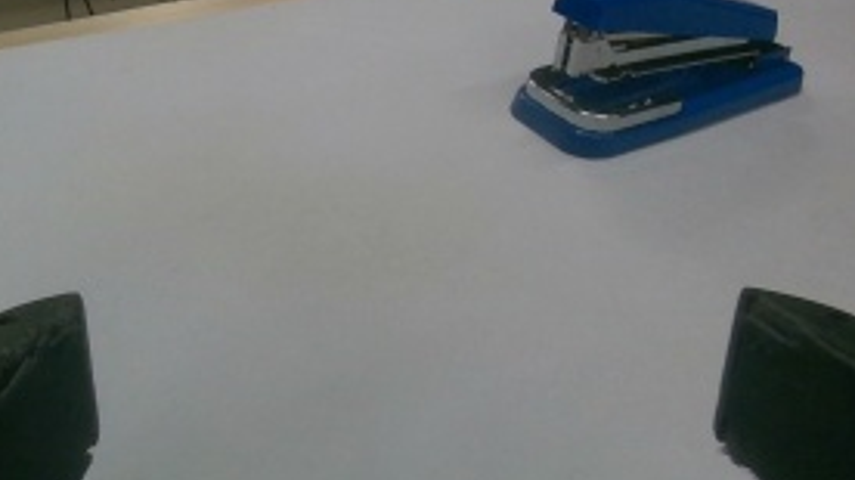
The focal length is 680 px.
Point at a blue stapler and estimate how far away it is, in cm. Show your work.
Position in the image: (673, 60)
Edge pixels: (516, 93), (768, 9)
Apparent size = sqrt((768 - 516)^2 + (93 - 9)^2) = 266 px
Physical size: about 11.2 cm
Depth = focal length * physical size / apparent size = 680 * 11.2 / 266 = 28.6 cm
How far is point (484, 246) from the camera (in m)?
0.231
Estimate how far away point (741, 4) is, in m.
0.281
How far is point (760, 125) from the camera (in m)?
0.289
